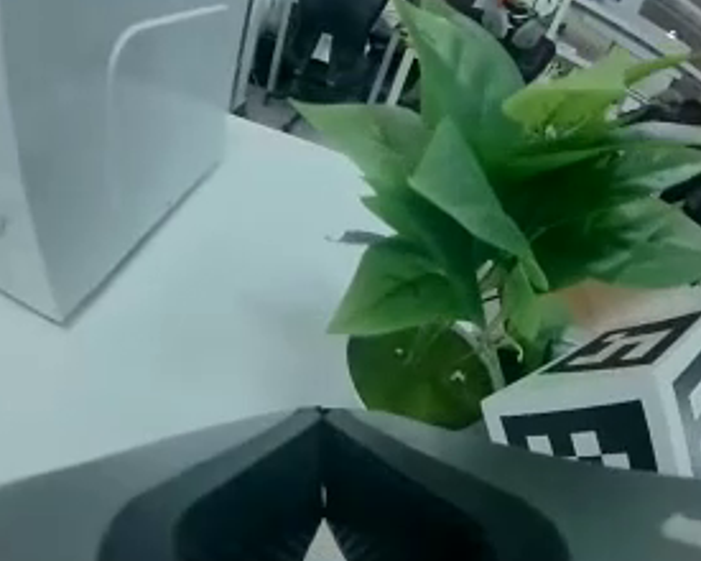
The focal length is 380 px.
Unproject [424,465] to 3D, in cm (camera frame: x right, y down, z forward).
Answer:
(1.6, 4.0, 8.0)

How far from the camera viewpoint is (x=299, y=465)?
0.317ft

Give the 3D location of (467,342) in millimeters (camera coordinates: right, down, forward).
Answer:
(78, 43, 255)

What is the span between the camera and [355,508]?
98 mm

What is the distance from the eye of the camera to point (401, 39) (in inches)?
86.65

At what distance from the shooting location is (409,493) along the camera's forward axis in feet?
0.257

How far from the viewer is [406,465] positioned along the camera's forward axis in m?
0.081

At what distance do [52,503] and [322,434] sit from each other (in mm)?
67

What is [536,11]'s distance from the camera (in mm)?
1330

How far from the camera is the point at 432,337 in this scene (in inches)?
9.82

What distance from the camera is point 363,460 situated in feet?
0.300

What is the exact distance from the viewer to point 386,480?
0.085m

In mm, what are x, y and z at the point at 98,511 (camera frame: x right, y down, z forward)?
(-41, 40, 53)

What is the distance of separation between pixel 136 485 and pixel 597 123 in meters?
0.161
